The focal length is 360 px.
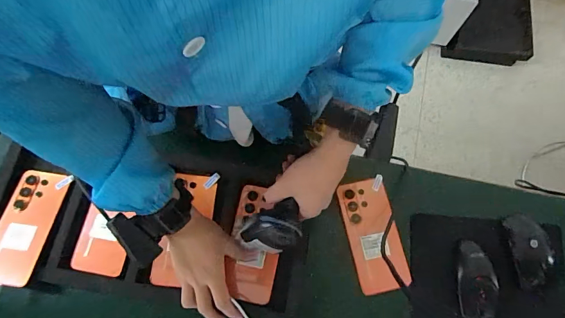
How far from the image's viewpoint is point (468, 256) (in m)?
0.525

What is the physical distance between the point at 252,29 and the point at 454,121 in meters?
1.273

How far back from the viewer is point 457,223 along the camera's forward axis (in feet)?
1.786

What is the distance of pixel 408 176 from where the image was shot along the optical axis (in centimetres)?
57.6

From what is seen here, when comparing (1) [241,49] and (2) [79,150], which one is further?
(2) [79,150]

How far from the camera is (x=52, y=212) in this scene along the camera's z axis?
0.543 m

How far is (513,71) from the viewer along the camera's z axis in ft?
4.566

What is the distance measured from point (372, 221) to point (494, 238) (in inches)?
7.21

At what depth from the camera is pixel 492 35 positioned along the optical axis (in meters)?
1.411

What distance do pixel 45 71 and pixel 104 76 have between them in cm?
4.5

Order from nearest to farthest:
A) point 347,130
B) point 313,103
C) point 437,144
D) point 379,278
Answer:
1. point 347,130
2. point 313,103
3. point 379,278
4. point 437,144

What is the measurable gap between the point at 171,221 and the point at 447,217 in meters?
0.410

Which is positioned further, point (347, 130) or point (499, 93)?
point (499, 93)

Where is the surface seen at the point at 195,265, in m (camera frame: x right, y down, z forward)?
(-0.114, 0.139, 0.466)

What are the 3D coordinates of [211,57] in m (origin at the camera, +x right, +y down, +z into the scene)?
(-0.059, -0.084, 0.303)

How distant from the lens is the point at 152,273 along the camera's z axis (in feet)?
1.698

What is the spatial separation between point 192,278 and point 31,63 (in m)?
0.301

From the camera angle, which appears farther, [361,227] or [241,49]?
[361,227]

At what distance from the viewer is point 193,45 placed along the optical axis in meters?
0.277

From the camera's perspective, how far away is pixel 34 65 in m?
0.306

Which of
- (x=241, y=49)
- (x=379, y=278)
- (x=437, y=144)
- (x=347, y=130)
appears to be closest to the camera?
(x=241, y=49)

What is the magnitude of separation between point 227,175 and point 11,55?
0.320 metres

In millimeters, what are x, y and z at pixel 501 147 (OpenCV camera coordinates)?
(812, -42, 1316)
